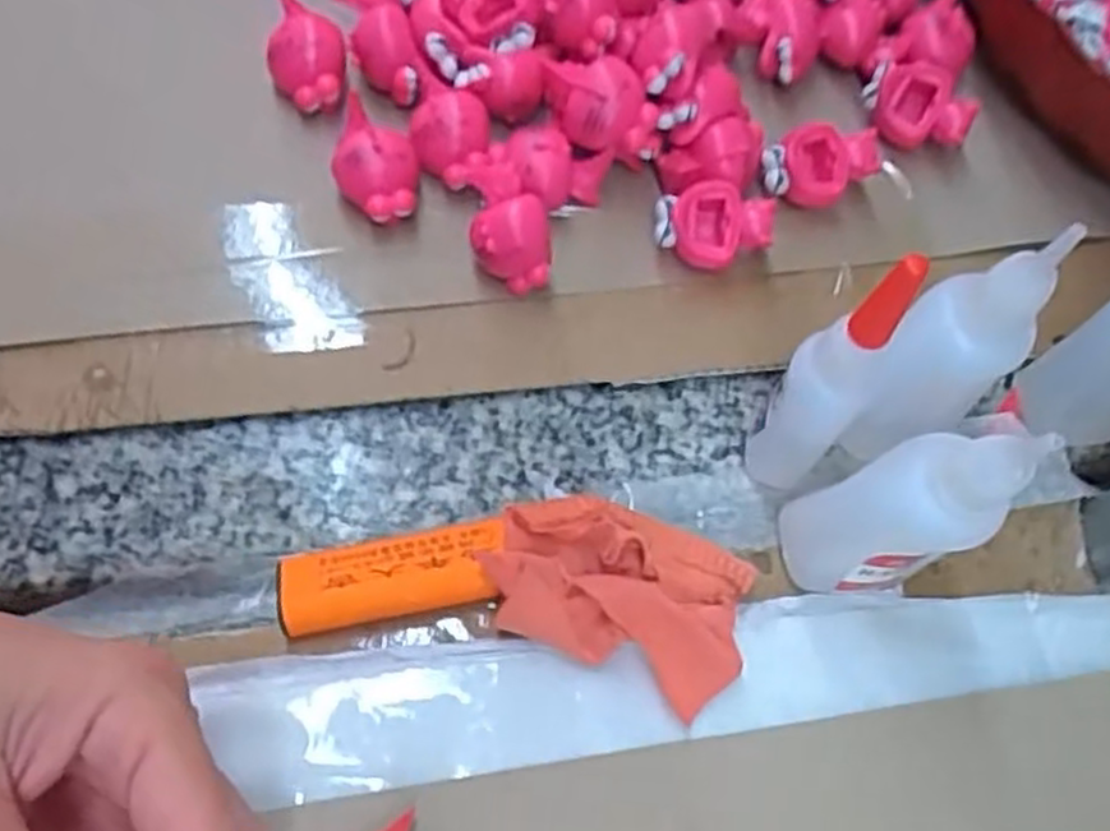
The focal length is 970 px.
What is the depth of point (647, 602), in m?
0.256
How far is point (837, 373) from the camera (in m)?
0.244
